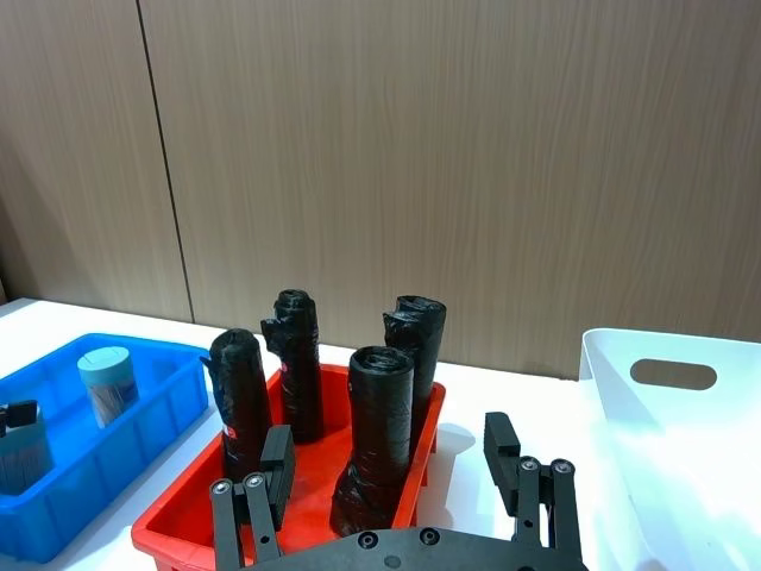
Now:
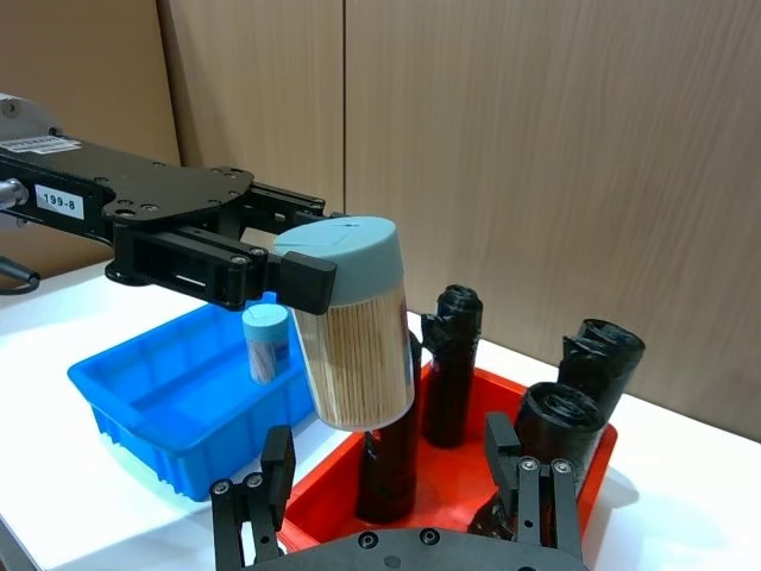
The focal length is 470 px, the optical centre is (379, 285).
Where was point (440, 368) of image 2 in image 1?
[288, 368]
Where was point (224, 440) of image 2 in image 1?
[71, 486]
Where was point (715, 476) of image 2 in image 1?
[528, 410]
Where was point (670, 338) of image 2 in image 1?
[479, 309]
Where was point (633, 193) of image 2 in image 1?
[427, 194]
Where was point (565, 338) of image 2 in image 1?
[384, 314]
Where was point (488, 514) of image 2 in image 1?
[345, 479]
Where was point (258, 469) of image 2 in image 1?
[117, 511]
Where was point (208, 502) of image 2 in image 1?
[61, 559]
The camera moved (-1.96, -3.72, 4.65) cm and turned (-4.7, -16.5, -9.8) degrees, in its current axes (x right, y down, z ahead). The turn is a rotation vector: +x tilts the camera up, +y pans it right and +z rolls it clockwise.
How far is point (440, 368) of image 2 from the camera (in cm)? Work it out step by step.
Match in image 1: (288, 368)
Lens distortion: small
Without the rotation = (288, 368) rotated by (4.7, 16.5, 9.8) degrees = (415, 323)
Parallax in y = 323 - 368 = -45 px
Pixels from centre = 323 - 285 = 38 px
Depth = (focal length * move down - pixels from centre * move ahead) / parallax = (470 * (-3.72) - 38 * 4.65) / (-45) = (-1748.4 - 176.7) / (-45) = -1925.1 / (-45) = 42.8 cm
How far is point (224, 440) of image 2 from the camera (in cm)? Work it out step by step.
Match in image 1: (71, 486)
Lens distortion: small
Without the rotation = (71, 486) rotated by (4.7, 16.5, 9.8) degrees = (221, 383)
Parallax in y = 383 - 440 = -57 px
Pixels from centre = 383 - 285 = 98 px
Depth = (focal length * move down - pixels from centre * move ahead) / parallax = (470 * (-3.72) - 98 * 4.65) / (-57) = (-1748.4 - 455.7) / (-57) = -2204.1 / (-57) = 38.7 cm
